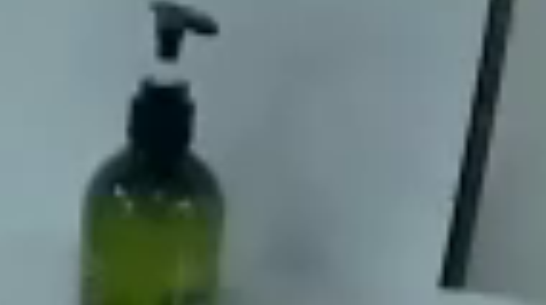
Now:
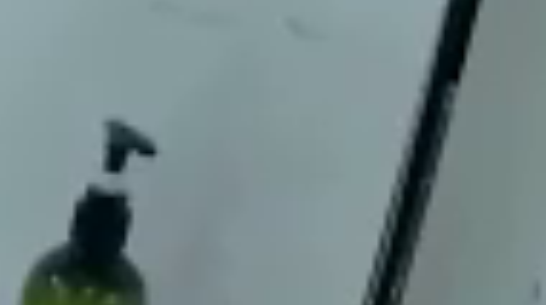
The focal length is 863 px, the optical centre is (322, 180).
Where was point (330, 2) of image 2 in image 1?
out of view
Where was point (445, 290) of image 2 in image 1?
[532, 154]
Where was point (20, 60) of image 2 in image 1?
out of view
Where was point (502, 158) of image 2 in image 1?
out of view
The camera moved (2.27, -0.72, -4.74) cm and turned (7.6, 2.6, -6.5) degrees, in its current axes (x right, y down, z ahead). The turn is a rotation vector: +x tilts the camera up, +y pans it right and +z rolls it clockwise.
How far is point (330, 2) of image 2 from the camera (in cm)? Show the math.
In image 1: out of view, so can't triangulate
Depth by eye ≈ 44.4 cm
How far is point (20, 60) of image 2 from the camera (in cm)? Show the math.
In image 1: out of view, so can't triangulate
Depth by eye ≈ 45.8 cm
